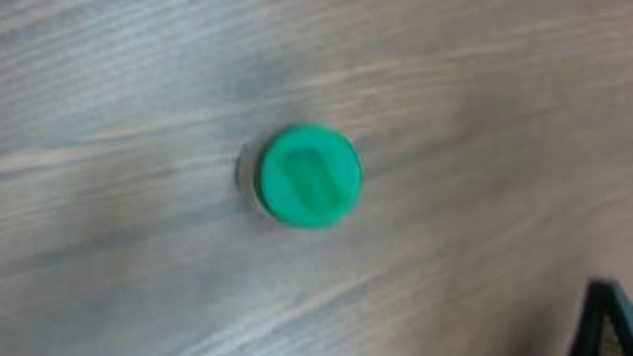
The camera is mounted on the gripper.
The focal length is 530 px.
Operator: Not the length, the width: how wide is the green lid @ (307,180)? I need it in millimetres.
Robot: 68 millimetres
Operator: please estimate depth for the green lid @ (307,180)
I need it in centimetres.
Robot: 33.1 centimetres
